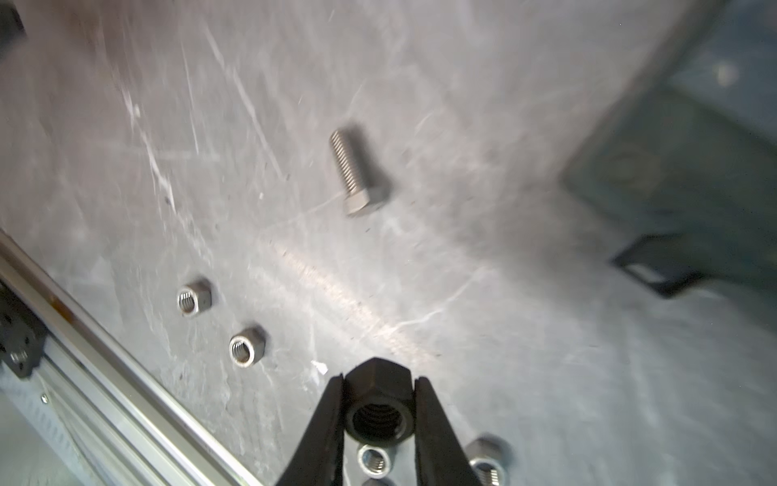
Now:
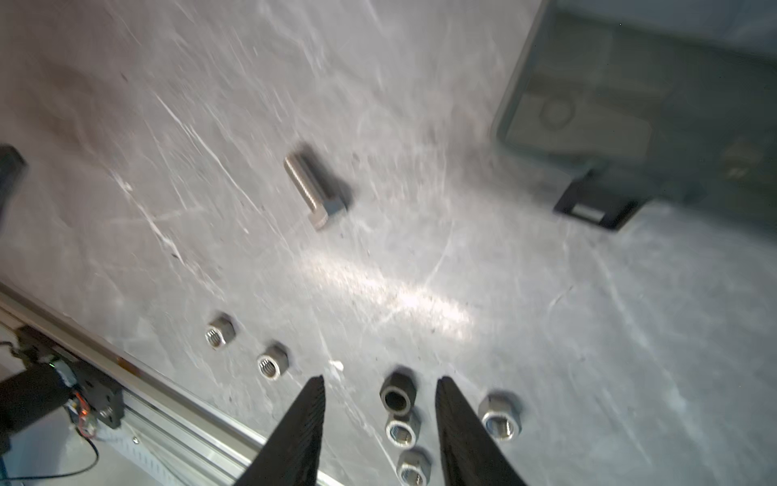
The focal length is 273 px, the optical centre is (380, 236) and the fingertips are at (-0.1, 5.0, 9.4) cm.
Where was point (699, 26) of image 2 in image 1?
out of view
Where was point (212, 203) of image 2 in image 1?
[231, 156]
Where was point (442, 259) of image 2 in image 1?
[469, 283]
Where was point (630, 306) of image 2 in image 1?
[648, 379]
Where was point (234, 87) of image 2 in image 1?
[295, 44]
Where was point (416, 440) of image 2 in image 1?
[390, 471]
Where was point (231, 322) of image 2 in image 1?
[210, 290]
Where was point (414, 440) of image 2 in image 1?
[387, 470]
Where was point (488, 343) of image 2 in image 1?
[493, 382]
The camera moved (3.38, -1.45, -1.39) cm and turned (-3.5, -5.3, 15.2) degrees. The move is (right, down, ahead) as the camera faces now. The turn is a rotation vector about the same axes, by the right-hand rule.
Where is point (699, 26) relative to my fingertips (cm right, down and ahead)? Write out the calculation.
Match in image 1: out of view, so can't triangulate
Depth ≈ 11.4 cm
Right of the camera ≈ 13.4 cm
Down from the camera ≈ -8.2 cm
Offset = (right, down, depth) - fingertips = (13.4, -8.2, 11.4) - (-0.1, 5.0, 9.4) = (13.5, -13.2, 2.0) cm
Would closing now pinch that exact spot? no
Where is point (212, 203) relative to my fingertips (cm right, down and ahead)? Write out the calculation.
Match in image 1: (231, 156)
Lens distortion: small
With the camera's turn undone = (231, 156) rotated by (3.5, 5.3, -15.2) degrees = (243, 180)
Parallax in x = 243 - 212 = 31 px
Pixels from centre = 243 - 380 = -137 px
Depth = (focal length * move right - pixels from centre * move ahead) / parallax = (273 * 3.38 - (-137) * (-1.39)) / 31 = (922.74 - 190.43) / 31 = 732.31 / 31 = 23.6 cm
Right of the camera ≈ -14.5 cm
Down from the camera ≈ -2.6 cm
Offset = (right, down, depth) - fingertips = (-14.5, -2.6, 23.6) - (-0.1, 5.0, 9.4) = (-14.4, -7.6, 14.2) cm
Would closing now pinch that exact spot? no
